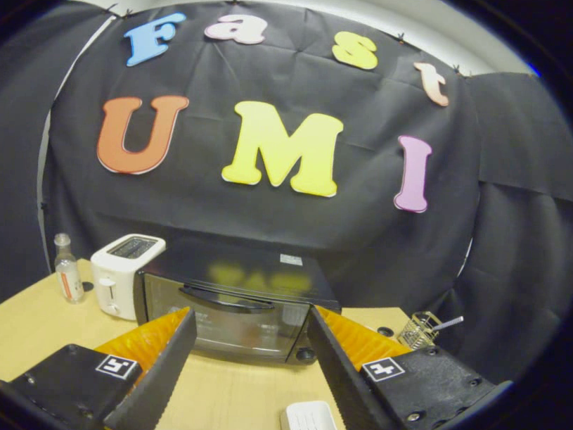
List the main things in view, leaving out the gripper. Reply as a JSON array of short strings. ["black oven", "white toaster", "small bottle", "container with a utensil in it", "white object at the bottom edge", "table", "black curtain", "colourful letters"]
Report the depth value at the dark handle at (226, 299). It's 29 cm away.
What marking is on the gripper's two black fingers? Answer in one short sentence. Each finger has a square black and white marker on it.
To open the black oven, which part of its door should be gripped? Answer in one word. Handle
